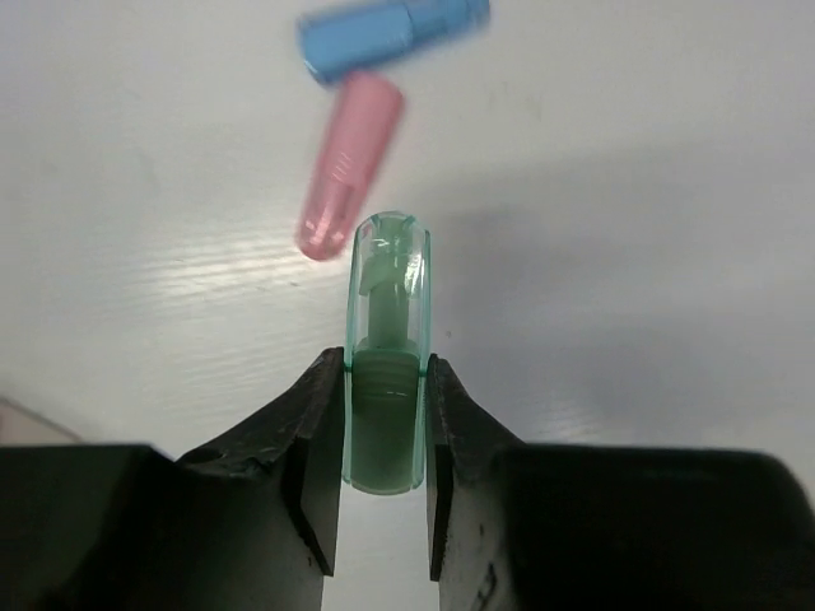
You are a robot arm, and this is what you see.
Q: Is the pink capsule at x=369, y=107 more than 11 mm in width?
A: Yes
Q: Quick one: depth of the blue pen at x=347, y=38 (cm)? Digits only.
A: 20.7
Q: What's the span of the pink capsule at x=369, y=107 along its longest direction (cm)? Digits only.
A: 8.2
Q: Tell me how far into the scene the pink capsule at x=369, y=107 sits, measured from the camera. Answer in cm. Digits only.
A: 21.3
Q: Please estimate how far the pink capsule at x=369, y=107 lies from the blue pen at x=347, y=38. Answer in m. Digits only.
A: 0.029
